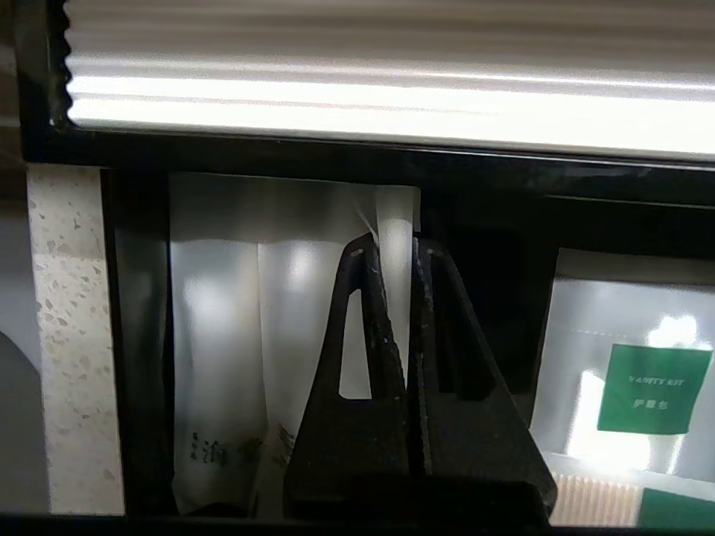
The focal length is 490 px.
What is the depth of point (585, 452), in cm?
14.8
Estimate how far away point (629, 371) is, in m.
0.141
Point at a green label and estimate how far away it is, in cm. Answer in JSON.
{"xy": [655, 374], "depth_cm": 14.1}
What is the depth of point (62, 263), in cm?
17.5
